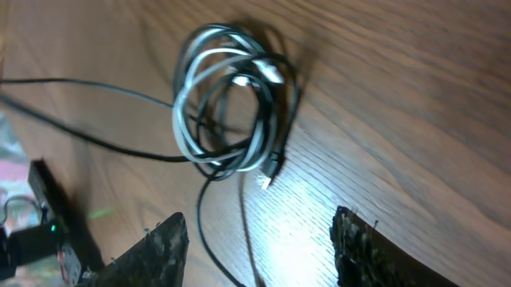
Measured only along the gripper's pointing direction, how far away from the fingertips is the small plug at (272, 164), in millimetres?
The along-axis distance from the fingertips to the small plug at (272, 164) works out to 126 millimetres.
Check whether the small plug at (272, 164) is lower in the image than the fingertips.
No.
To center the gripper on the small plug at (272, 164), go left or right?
Relative to the end effector, the small plug at (272, 164) falls on the right.
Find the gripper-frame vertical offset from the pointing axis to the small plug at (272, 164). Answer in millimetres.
The TCP, moving up or down in the gripper's frame to center on the small plug at (272, 164), needs to go 40 millimetres down.
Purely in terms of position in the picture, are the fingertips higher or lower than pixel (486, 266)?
The fingertips are higher in the picture.
